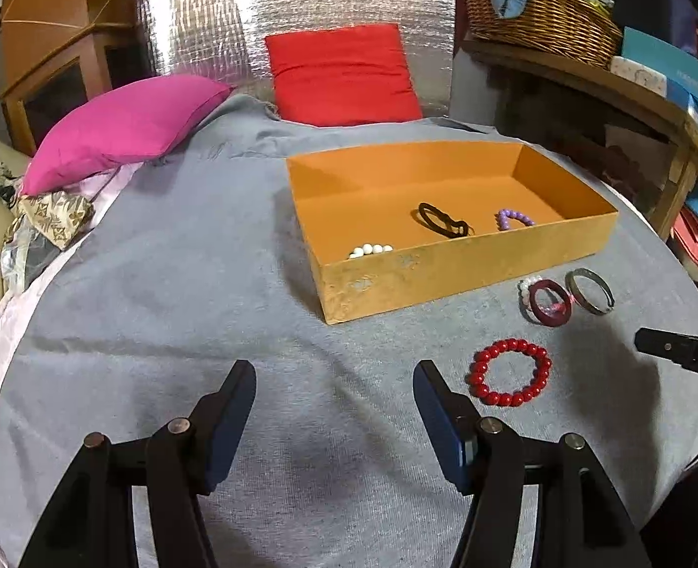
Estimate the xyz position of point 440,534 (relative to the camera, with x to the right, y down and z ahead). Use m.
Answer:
(0.056, 0.145, 0.128)

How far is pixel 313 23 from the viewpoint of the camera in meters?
0.68

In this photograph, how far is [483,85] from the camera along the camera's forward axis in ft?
2.95

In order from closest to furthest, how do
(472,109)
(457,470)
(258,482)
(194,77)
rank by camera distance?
(457,470), (258,482), (194,77), (472,109)

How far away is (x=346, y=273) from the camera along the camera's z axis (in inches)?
7.94

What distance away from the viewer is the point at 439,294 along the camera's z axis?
9.74 inches

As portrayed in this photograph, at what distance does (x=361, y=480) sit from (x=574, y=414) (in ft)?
0.53

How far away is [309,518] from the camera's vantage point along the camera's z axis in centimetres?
13.8

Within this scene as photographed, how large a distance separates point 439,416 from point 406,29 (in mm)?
1084

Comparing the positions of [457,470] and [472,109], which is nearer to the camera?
[457,470]

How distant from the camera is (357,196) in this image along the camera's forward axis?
37.2cm

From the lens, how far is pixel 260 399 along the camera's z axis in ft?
0.63

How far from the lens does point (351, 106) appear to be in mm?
706

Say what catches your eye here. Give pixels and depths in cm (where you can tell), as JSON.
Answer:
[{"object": "red bead bracelet", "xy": [510, 372]}, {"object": "orange box", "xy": [457, 264], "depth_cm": 22.7}]

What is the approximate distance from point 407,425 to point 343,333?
8.6cm

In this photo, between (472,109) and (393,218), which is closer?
(393,218)

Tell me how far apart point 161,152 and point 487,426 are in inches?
17.64

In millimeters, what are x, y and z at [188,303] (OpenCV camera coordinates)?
(-150, 18, 257)
